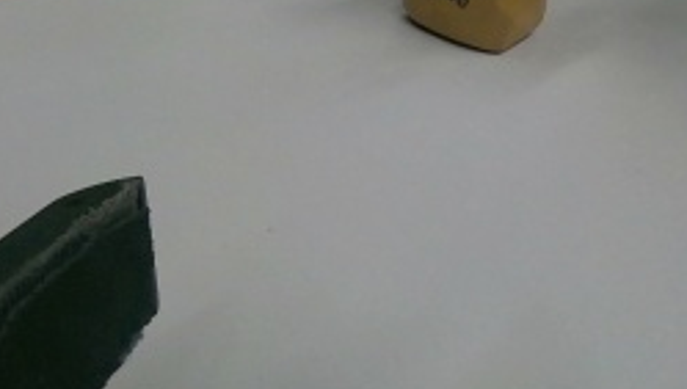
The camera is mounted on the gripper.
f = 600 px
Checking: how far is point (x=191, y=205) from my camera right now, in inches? approx. 8.8 in
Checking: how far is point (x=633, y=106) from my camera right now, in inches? approx. 11.8 in
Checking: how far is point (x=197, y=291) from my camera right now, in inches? approx. 7.6 in
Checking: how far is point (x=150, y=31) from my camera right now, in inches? approx. 13.1 in
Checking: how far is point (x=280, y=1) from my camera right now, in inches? approx. 14.8 in
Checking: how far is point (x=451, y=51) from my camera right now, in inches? approx. 13.2 in
